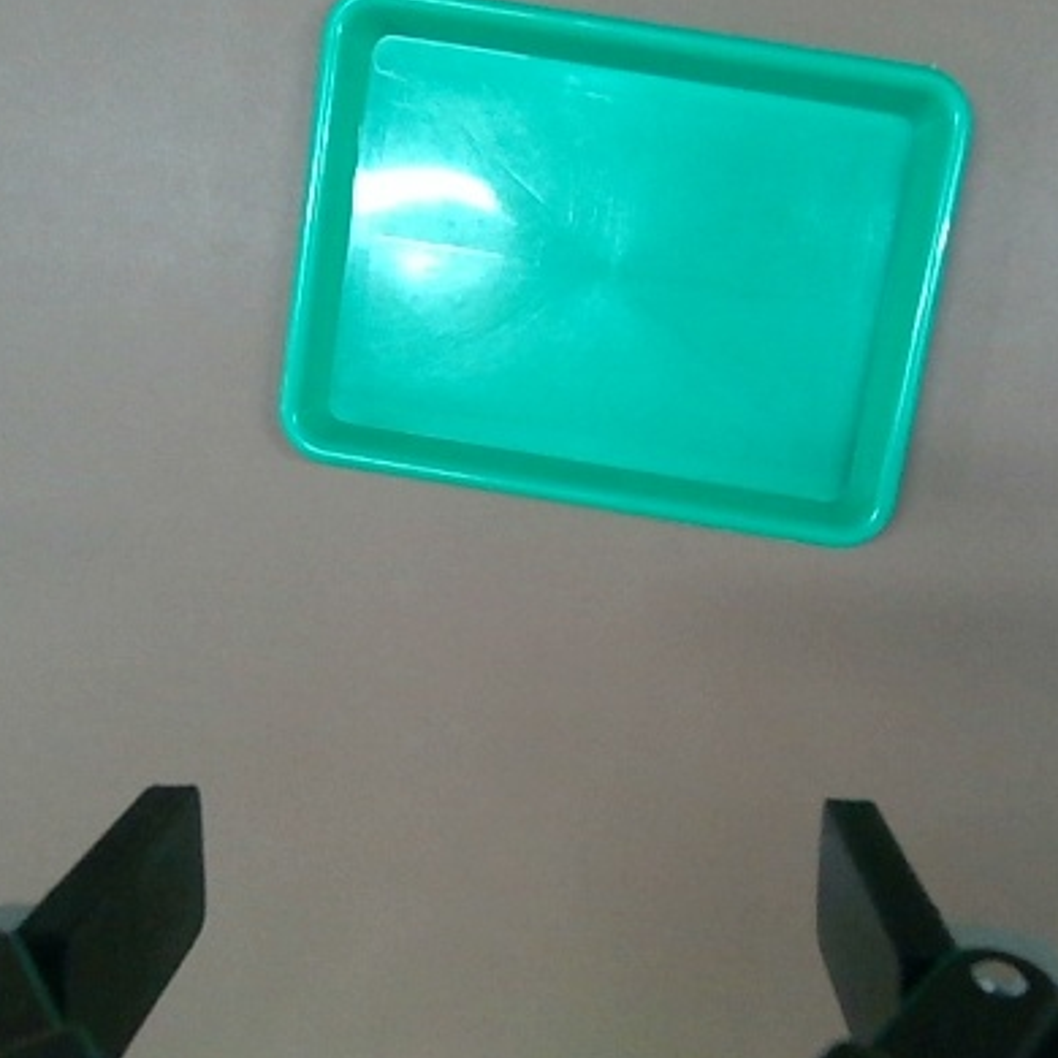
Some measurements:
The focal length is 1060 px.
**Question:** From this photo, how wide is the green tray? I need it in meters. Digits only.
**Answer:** 0.336

